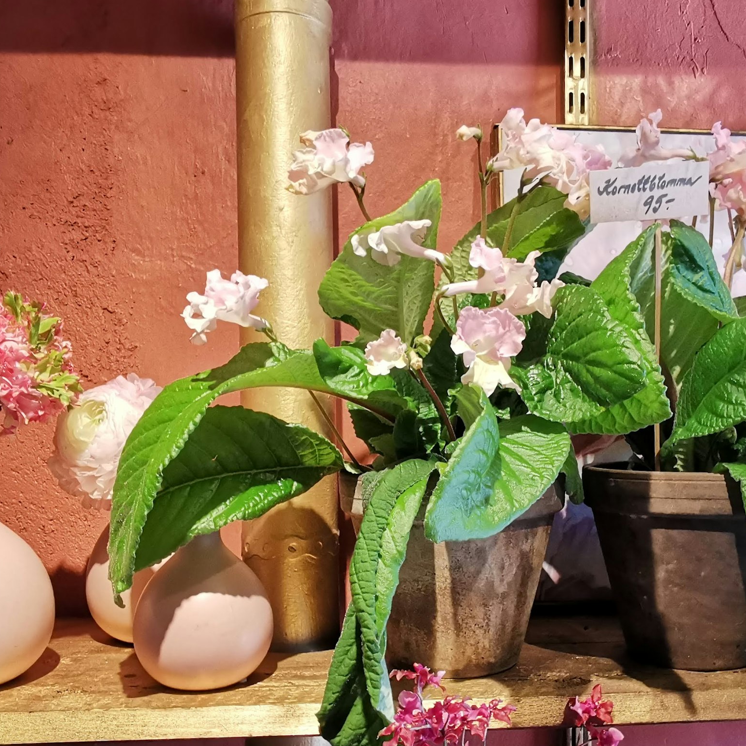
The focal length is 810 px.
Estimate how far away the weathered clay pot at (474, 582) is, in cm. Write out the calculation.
Edges: (549, 486), (497, 672)
True size ≈ 15.2 cm
Apparent size = √((549 − 497)² + (672 − 486)²) = 193 px
Distance = focal length × true size ÷ apparent size = 810 × 15.2 ÷ 193 = 63.8 cm
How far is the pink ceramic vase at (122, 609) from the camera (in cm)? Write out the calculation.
Edges: (107, 526), (130, 643)
True size ≈ 11.8 cm
Apparent size = √((130 − 107)² + (643 − 526)²) = 119 px
Distance = focal length × true size ÷ apparent size = 810 × 11.8 ÷ 119 = 80.3 cm
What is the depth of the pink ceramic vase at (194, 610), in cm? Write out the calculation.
Edges: (205, 533), (204, 689)
True size ≈ 12.8 cm
Apparent size = √((205 − 204)² + (689 − 533)²) = 156 px
Distance = focal length × true size ÷ apparent size = 810 × 12.8 ÷ 156 = 66.5 cm
